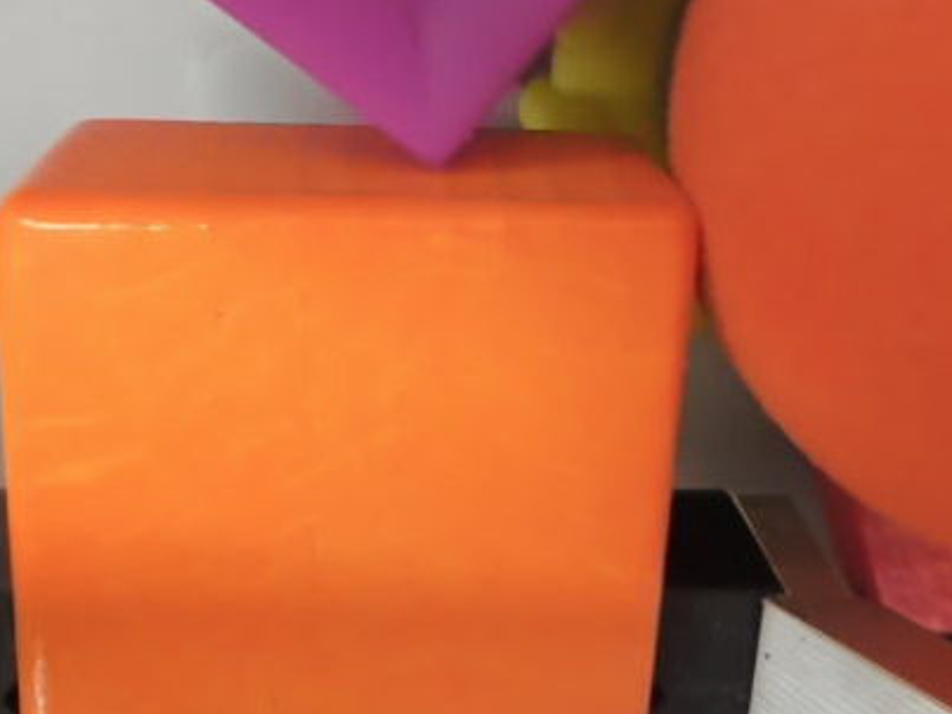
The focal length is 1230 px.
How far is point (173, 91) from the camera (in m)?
0.131
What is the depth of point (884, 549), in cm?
11.0
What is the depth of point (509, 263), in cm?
7.4
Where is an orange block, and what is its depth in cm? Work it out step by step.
Position in the image: (338, 400)
Edges: (5, 448), (672, 448)
Size in the image = 672 - 5 = 667 px
True size ≈ 4.2 cm
Distance = focal length · true size / size in the image = 1230 · 4.2 / 667 = 7.7 cm
